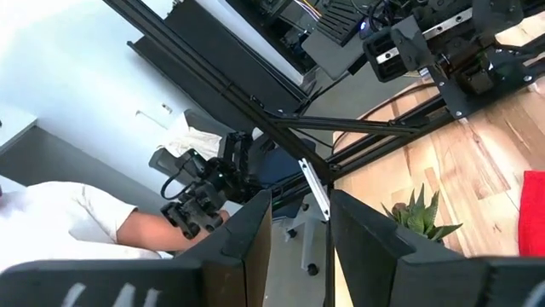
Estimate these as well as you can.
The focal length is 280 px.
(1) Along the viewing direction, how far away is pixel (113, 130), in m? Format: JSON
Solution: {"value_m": 2.959}
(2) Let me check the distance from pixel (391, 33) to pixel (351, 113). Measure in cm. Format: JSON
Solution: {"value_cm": 205.4}
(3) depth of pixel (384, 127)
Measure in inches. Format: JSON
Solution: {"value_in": 22.4}
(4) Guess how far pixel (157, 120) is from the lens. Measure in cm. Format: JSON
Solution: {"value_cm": 286.6}
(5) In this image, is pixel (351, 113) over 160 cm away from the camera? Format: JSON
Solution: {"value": true}
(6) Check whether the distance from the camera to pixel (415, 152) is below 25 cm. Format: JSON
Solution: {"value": false}
